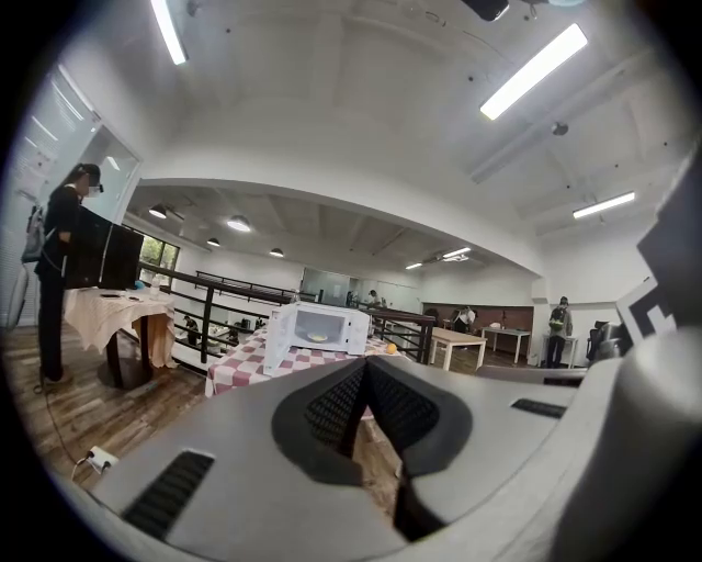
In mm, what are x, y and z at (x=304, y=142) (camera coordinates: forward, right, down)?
(1740, -694, -1762)

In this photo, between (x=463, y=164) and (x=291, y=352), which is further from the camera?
(x=463, y=164)

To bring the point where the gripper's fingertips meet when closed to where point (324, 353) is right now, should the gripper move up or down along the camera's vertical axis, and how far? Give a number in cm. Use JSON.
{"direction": "down", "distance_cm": 35.9}

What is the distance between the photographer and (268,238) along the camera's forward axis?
5179mm

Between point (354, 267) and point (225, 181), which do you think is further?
point (354, 267)

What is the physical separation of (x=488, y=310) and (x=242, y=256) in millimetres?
8219

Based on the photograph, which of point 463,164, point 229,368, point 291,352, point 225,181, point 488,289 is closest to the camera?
point 229,368

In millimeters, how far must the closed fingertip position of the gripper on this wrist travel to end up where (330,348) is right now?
892

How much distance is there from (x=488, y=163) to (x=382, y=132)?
1.679 metres

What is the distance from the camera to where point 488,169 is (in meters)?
1.898

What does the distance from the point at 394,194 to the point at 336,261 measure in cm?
382.9

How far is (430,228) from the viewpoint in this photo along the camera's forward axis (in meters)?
2.024

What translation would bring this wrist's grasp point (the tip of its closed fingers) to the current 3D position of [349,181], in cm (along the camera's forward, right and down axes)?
(170.3, -11.0, -120.0)

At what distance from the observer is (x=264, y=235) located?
514.7 centimetres

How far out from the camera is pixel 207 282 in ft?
4.347

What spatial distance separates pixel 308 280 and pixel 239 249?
104.26 inches

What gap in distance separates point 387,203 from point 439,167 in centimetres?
128.6

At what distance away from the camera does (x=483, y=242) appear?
220.4 centimetres

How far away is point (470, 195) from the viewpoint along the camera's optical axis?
2281mm

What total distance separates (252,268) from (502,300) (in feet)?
26.199

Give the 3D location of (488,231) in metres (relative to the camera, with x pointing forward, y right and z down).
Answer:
(2.281, 2.169, -0.776)

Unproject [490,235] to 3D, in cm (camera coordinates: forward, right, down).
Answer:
(228.1, 220.9, -70.5)

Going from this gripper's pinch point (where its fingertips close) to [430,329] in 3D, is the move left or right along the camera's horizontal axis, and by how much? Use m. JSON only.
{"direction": "right", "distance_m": 0.902}

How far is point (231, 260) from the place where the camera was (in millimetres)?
4862

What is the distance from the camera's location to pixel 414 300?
596.2 cm

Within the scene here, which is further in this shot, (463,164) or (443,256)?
(443,256)

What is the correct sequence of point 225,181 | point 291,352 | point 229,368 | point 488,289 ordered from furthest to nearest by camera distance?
1. point 488,289
2. point 225,181
3. point 291,352
4. point 229,368
